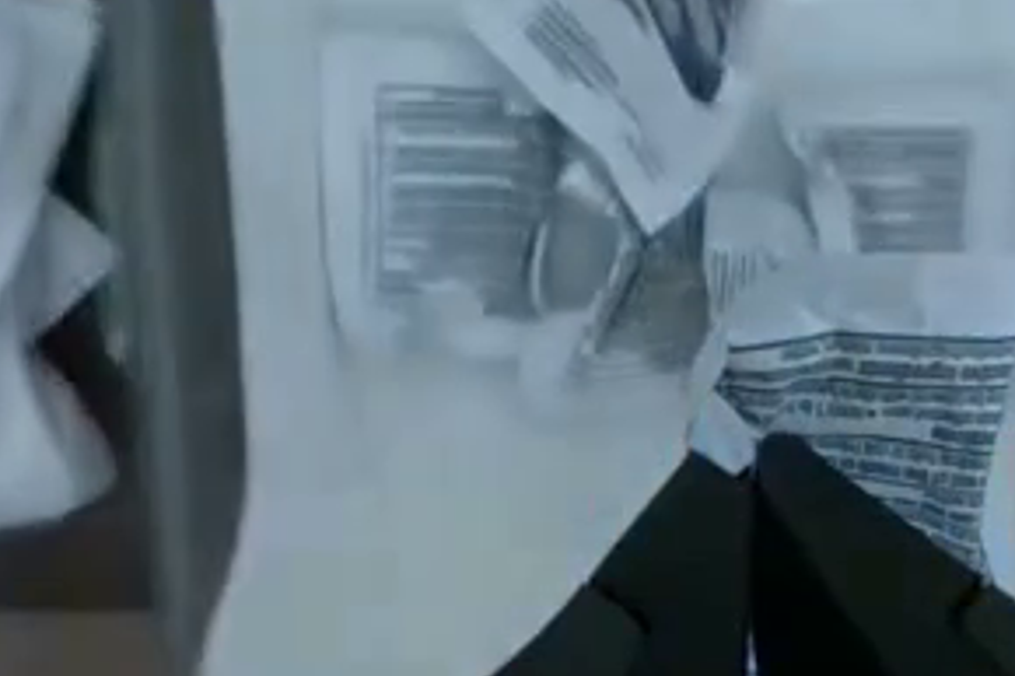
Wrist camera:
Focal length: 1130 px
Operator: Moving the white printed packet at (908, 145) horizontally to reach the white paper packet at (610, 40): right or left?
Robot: left
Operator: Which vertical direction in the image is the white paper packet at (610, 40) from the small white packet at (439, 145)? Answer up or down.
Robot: up
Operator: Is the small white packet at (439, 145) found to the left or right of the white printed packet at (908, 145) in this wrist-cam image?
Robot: left
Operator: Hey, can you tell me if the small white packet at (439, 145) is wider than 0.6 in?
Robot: yes
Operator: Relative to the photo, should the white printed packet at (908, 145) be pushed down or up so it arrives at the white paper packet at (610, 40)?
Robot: up
